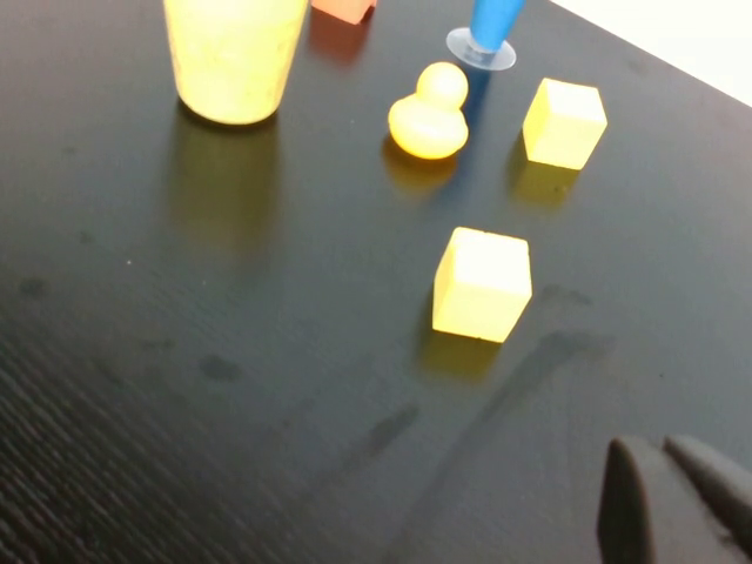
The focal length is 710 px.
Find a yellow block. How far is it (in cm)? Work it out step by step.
Pixel: (482, 282)
Edge pixels: (473, 336), (493, 234)
Size in pixels = √((493 - 473)² + (336 - 234)²) = 104 px
Actual size ≈ 4.8 cm
Distance = focal length · actual size / size in pixels = 710 · 4.8 / 104 = 32.8 cm
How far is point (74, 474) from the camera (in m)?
0.243
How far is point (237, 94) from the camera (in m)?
0.384
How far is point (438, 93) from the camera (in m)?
0.407
